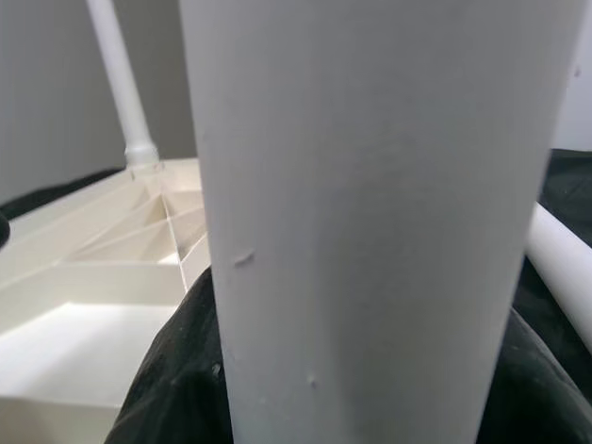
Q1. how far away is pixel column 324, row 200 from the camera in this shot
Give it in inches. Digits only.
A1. 2.0

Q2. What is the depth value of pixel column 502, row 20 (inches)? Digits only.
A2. 1.7

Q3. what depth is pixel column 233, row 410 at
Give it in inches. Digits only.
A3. 2.4

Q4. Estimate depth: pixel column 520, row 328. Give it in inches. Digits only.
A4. 2.7

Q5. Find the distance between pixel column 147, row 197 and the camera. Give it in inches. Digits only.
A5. 20.9

